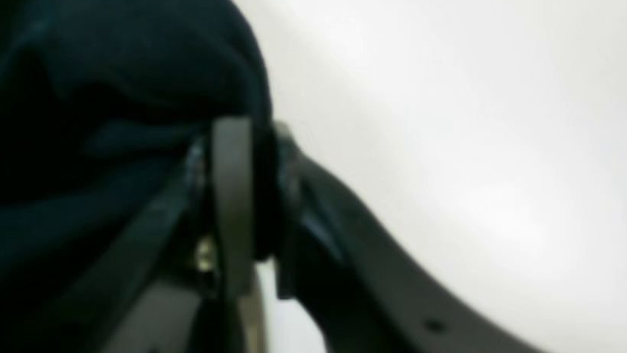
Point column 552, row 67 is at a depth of 6 inches.
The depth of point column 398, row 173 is 6 inches.
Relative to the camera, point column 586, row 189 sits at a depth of 6 inches.
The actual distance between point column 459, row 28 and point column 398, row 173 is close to 2 inches.
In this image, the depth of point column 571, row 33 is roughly 6 inches.
